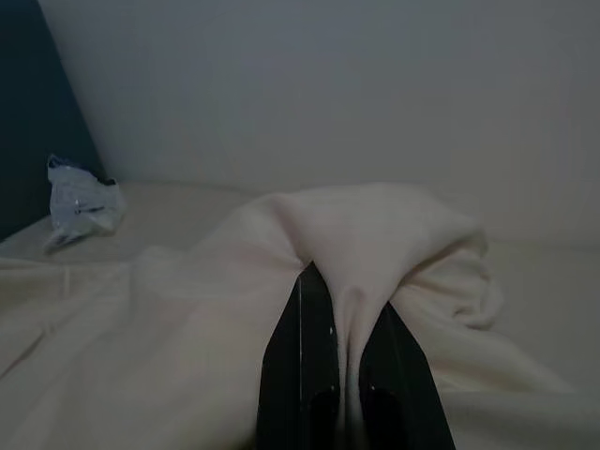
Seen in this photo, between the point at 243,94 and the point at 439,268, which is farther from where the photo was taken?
the point at 243,94

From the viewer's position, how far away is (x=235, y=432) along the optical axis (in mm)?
75

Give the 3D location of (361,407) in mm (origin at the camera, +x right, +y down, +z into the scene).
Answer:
(12, 35, 71)

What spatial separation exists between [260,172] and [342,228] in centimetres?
83.7

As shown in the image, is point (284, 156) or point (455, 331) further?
point (284, 156)

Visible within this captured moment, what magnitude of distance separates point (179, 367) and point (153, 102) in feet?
3.109

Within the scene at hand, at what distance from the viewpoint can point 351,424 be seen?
7.0 centimetres

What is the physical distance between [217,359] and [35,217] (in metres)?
1.016

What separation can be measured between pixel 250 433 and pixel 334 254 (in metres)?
0.044

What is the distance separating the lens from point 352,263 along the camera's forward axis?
0.092m

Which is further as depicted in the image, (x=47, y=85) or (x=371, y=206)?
(x=47, y=85)

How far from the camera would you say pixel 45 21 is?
885 millimetres

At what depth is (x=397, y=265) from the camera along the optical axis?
9.6 centimetres

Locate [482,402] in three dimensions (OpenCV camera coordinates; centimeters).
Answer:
(4.7, 4.7, 9.8)

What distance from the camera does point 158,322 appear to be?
11.1 centimetres

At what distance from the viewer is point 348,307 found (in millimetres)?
82

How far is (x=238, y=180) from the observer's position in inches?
37.78
